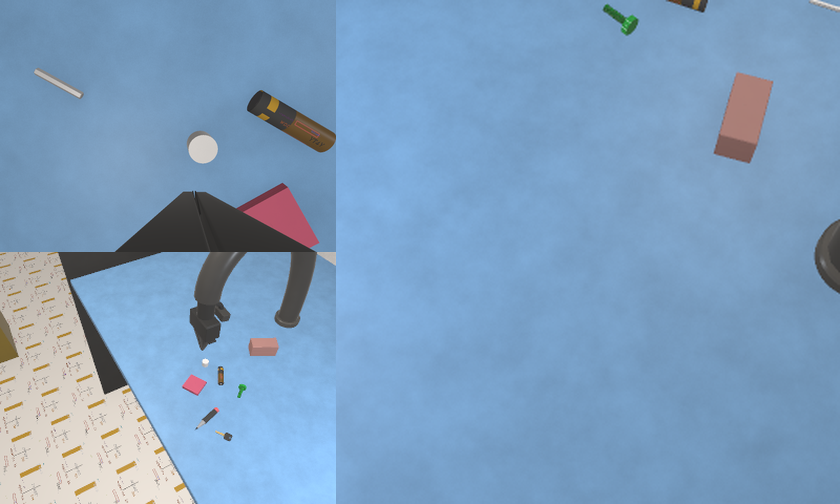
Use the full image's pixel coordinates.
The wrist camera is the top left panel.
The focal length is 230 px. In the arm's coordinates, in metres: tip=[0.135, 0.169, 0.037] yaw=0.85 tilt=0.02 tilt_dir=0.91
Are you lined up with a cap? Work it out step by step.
Cap: pixel (201, 147)
Spot straight below the gripper: (185, 157)
Offset right in the image ≈ 0.011 m
Offset up in the image ≈ 0.013 m
Image right, in the arm's axes = (cos(yaw), sin(yaw)) = (cos(0.85), sin(0.85)) = (0.660, 0.751)
Image up, in the arm's axes = (-sin(yaw), cos(yaw)) = (-0.751, 0.660)
Move = offset right × image right + offset up × image up = 0.011 × (0.660, 0.751) + 0.013 × (-0.751, 0.660) = (-0.003, 0.017) m
Target = tip + move = (0.135, 0.169) + (-0.003, 0.017) = (0.132, 0.186) m
Distance to move = √((-0.003)² + 0.017²) = 0.017 m
Lined up (within 0.02 m)? 0.017 < 0.02, so yes
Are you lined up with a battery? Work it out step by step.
Battery: pixel (291, 122)
Spot straight below the gripper: (185, 157)
Offset right in the image ≈ 0.076 m
Offset up in the image ≈ 0.032 m
Image right, in the arm's axes = (cos(yaw), sin(yaw)) = (cos(0.85), sin(0.85)) = (0.660, 0.751)
Image up, in the arm's axes = (-sin(yaw), cos(yaw)) = (-0.751, 0.660)
Move = offset right × image right + offset up × image up = 0.076 × (0.660, 0.751) + 0.032 × (-0.751, 0.660) = (0.026, 0.078) m
Target = tip + move = (0.135, 0.169) + (0.026, 0.078) = (0.161, 0.247) m
Distance to move = √(0.026² + 0.078²) = 0.082 m
Lined up (within 0.02 m)? 0.082 ≥ 0.02, so no
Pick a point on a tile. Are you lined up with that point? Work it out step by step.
Tile: pixel (281, 215)
Spot straight below the gripper: (185, 157)
Offset right in the image ≈ 0.078 m
Offset up in the image ≈ -0.046 m
Image right, in the arm's axes = (cos(yaw), sin(yaw)) = (cos(0.85), sin(0.85)) = (0.660, 0.751)
Image up, in the arm's axes = (-sin(yaw), cos(yaw)) = (-0.751, 0.660)
Move = offset right × image right + offset up × image up = 0.078 × (0.660, 0.751) + (-0.046) × (-0.751, 0.660) = (0.086, 0.028) m
Target = tip + move = (0.135, 0.169) + (0.086, 0.028) = (0.221, 0.197) m
Distance to move = √(0.086² + 0.028²) = 0.090 m
Lined up (within 0.02 m)? 0.090 ≥ 0.02, so no
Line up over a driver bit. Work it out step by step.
Driver bit: pixel (58, 83)
Spot straight below the gripper: (185, 157)
Offset right in the image ≈ -0.097 m
Offset up in the image ≈ 0.062 m
Image right, in the arm's axes = (cos(yaw), sin(yaw)) = (cos(0.85), sin(0.85)) = (0.660, 0.751)
Image up, in the arm's axes = (-sin(yaw), cos(yaw)) = (-0.751, 0.660)
Move = offset right × image right + offset up × image up = -0.097 × (0.660, 0.751) + 0.062 × (-0.751, 0.660) = (-0.111, -0.032) m
Target = tip + move = (0.135, 0.169) + (-0.111, -0.032) = (0.024, 0.137) m
Distance to move = √((-0.111)² + (-0.032)²) = 0.116 m
Lined up already (within 0.02 m)? 0.116 ≥ 0.02, so no
